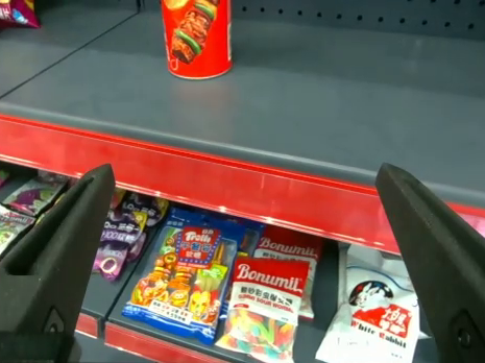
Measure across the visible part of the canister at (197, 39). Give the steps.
Real span ≈ 5.9 cm
Endpoints: (165, 39), (229, 39)
Apparent span = 229 − 165 = 64 px
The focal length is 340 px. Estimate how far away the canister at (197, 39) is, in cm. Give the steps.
Depth = focal length × real span ÷ apparent span = 340 × 5.9 ÷ 64 = 31.3 cm
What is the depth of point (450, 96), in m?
0.304
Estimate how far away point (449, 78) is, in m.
0.329
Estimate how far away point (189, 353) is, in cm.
55.2
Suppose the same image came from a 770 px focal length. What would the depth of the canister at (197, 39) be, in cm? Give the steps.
Depth = focal length × real span ÷ apparent span = 770 × 5.9 ÷ 64 = 71.0 cm
